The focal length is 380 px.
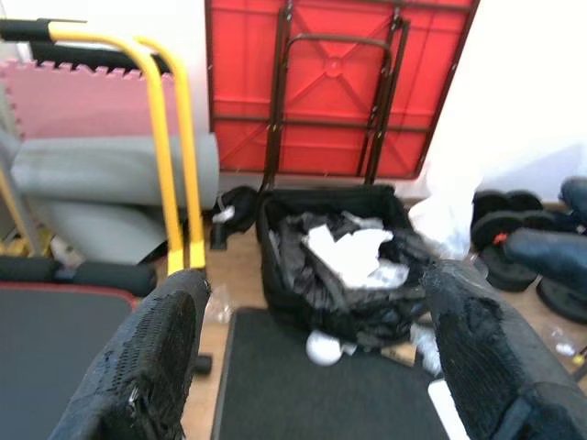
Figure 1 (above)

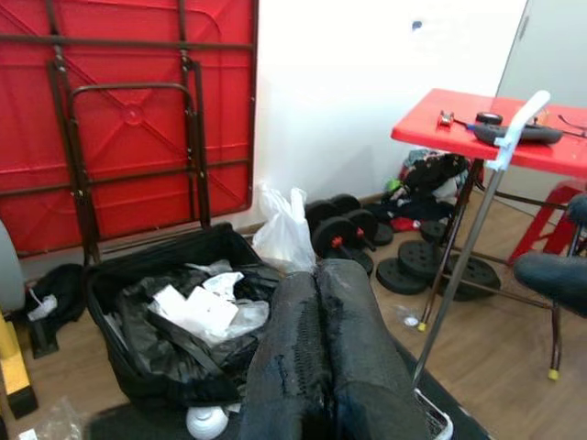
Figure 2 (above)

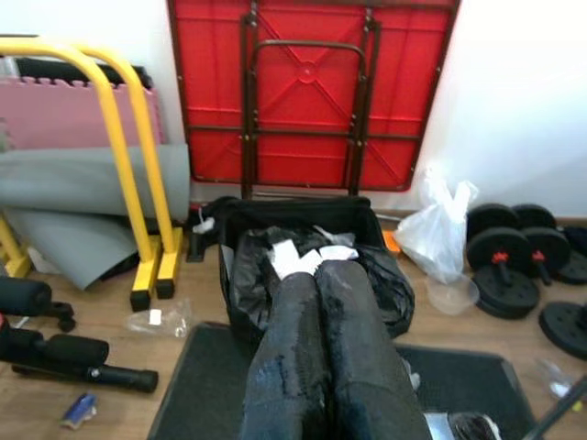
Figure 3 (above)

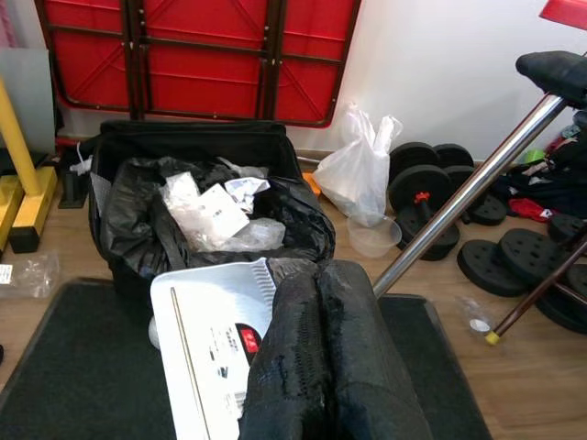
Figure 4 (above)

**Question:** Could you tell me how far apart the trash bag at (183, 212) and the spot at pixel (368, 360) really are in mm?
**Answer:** 852 mm.

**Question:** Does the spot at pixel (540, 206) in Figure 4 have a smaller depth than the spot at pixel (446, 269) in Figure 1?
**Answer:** No.

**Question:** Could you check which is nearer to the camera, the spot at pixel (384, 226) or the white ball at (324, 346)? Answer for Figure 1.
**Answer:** The white ball at (324, 346).

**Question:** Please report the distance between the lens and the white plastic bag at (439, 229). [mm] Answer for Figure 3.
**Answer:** 1350 mm.

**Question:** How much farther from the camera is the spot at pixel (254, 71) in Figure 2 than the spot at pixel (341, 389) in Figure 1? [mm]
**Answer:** 332 mm.

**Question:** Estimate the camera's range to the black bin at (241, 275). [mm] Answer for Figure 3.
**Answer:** 988 mm.

